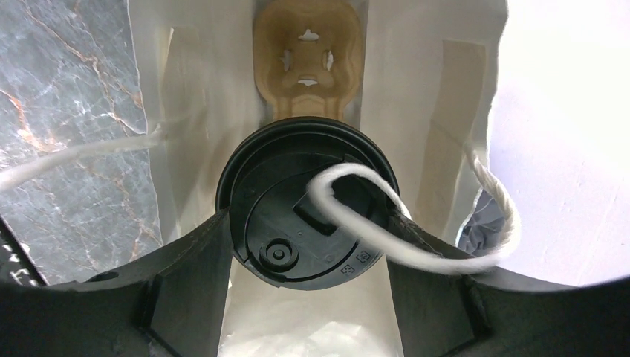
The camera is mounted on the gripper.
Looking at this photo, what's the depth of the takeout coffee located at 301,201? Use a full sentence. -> The takeout coffee located at 301,201 appears at a camera distance of 13.8 centimetres.
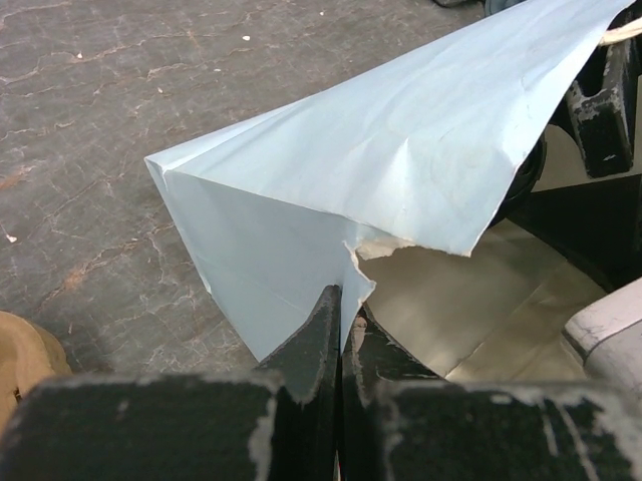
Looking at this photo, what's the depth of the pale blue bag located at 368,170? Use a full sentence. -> The pale blue bag located at 368,170 appears at a camera distance of 11.7 centimetres.
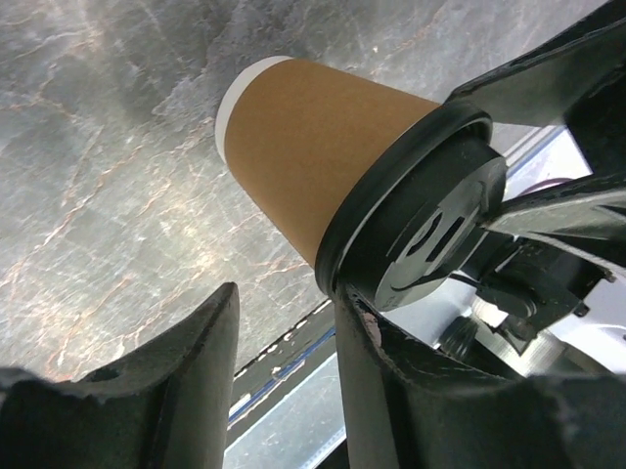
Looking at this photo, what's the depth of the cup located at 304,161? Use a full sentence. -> The cup located at 304,161 appears at a camera distance of 14.5 centimetres.
